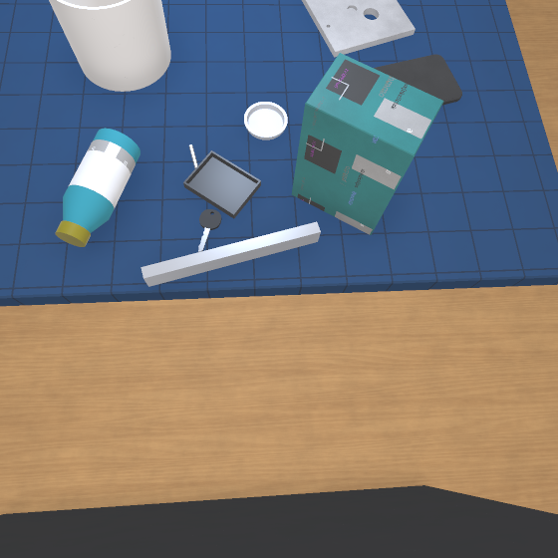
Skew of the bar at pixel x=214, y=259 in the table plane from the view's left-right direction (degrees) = 17 degrees
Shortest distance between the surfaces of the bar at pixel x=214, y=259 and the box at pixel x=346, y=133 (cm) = 2.8 centimetres
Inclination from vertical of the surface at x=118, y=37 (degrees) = 1 degree
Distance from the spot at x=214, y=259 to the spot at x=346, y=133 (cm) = 17.5 centimetres
